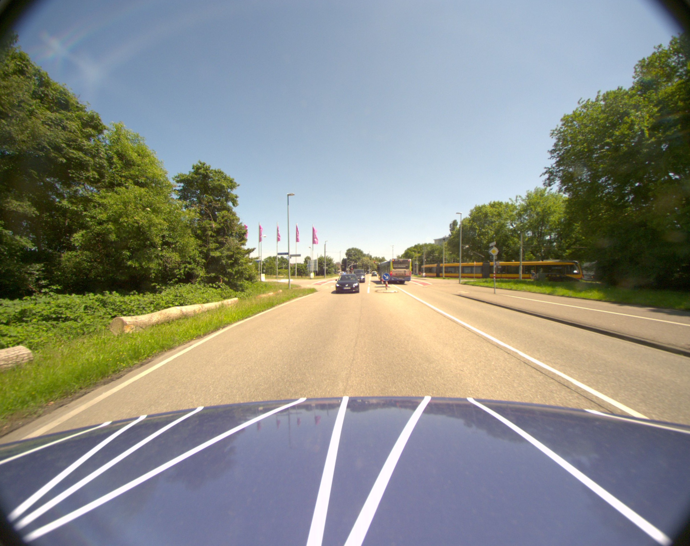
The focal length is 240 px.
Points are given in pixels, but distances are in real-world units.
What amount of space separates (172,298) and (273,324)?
5.18 m

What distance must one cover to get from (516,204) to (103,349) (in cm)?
7153

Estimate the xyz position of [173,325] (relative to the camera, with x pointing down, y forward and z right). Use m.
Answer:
(1.50, 7.40, -5.26)

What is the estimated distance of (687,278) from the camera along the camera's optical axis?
710 inches

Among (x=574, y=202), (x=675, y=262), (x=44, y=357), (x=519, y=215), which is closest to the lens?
(x=44, y=357)

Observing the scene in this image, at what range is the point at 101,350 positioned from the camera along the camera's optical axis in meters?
5.16

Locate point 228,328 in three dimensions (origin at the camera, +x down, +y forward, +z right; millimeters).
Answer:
(1602, 7340, -3566)

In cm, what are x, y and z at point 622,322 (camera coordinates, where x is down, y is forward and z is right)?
(142, 735, 837)

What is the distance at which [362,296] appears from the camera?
1638cm

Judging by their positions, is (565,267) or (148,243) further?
(565,267)

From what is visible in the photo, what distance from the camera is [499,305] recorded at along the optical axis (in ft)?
38.2

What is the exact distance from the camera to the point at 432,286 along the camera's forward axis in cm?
2635

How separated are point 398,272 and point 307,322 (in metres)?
21.5

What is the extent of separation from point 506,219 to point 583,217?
3992 centimetres

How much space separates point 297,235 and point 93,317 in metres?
46.4

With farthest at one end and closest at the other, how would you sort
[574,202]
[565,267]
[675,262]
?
[565,267]
[574,202]
[675,262]

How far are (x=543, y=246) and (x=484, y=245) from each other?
2047 centimetres

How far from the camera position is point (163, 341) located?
541cm

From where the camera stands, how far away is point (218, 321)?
25.9ft

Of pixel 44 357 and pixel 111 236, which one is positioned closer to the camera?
pixel 44 357

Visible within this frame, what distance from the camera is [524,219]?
51812 millimetres

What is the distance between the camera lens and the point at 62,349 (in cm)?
550

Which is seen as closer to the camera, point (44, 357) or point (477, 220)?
point (44, 357)
